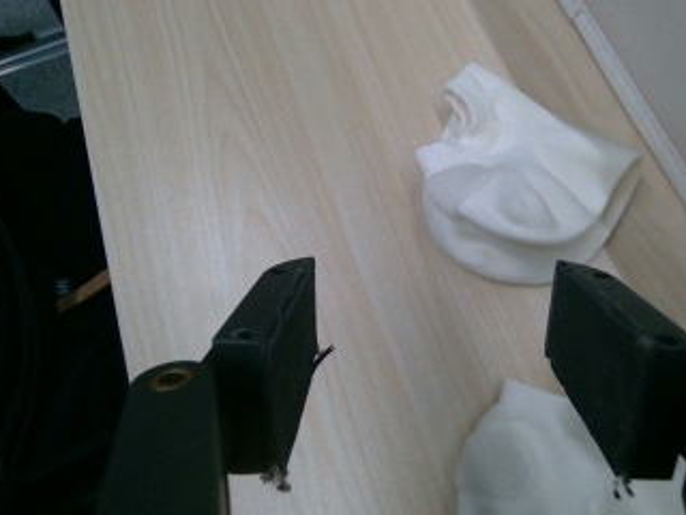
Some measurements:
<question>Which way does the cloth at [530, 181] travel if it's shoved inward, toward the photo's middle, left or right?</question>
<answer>left</answer>
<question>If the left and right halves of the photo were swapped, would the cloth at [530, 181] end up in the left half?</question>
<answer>yes</answer>
